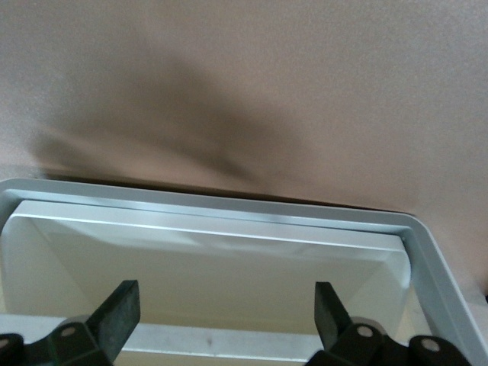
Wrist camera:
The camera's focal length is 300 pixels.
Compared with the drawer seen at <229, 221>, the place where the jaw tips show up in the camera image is lower.
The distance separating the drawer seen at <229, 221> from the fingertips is 2 inches.
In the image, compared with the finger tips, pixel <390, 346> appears lower.
